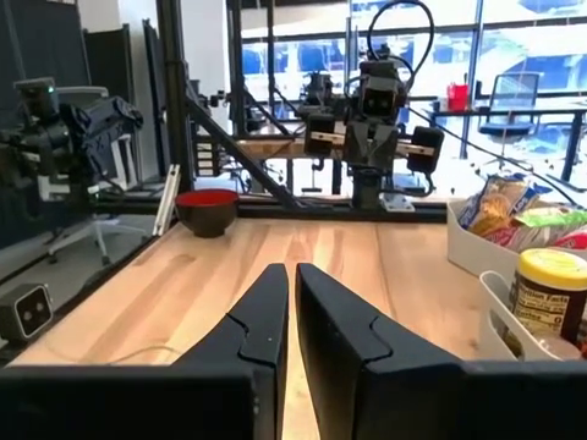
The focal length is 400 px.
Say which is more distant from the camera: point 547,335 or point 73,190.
point 73,190
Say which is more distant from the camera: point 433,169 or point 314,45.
point 314,45
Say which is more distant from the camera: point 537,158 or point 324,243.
point 537,158
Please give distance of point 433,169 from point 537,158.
481.7 centimeters
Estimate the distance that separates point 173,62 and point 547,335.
67.4 centimeters
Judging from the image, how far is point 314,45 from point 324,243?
441.2 centimeters
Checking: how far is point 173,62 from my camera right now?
70.1 centimeters
